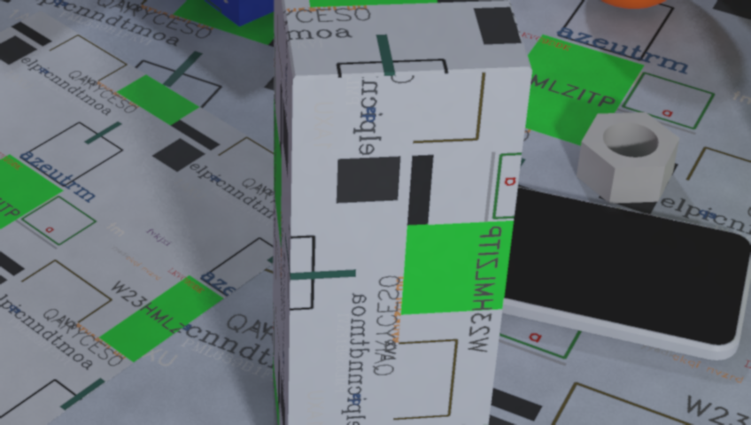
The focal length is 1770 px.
What's the camera's distance to the phone at (627, 274) in cm? Round it. Leave out the unit. Answer: 73
I'd like the distance from the camera to the nut at (627, 158). Answer in cm. Round it. Leave out the unit. Answer: 77
Is point (21, 154) in front of point (343, 153), as seen from the camera? Answer yes or no. Answer: no
Depth reading at point (100, 375) in cm? Round it. Leave out the unit. Answer: 69
